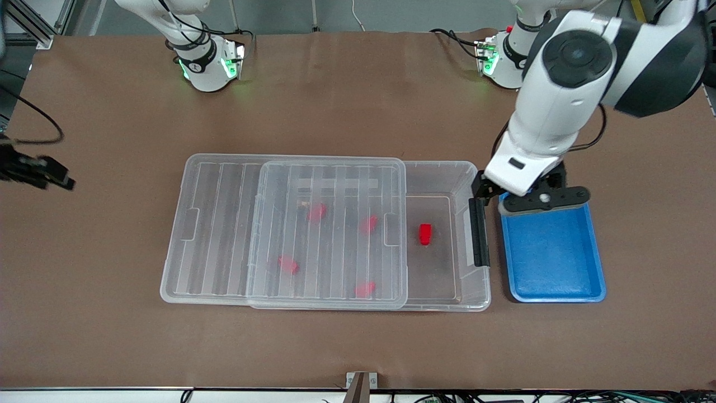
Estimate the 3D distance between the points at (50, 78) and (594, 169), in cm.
190.3
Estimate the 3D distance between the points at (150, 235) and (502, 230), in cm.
105.8
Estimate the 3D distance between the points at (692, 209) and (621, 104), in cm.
96.2
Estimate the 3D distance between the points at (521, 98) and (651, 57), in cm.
14.1
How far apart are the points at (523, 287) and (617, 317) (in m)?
0.257
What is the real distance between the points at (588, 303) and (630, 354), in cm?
15.7
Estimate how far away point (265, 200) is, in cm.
94.8
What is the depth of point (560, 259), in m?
1.069
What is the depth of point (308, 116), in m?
1.258
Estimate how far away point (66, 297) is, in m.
1.050
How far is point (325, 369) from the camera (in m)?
0.979
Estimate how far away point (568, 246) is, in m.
1.085
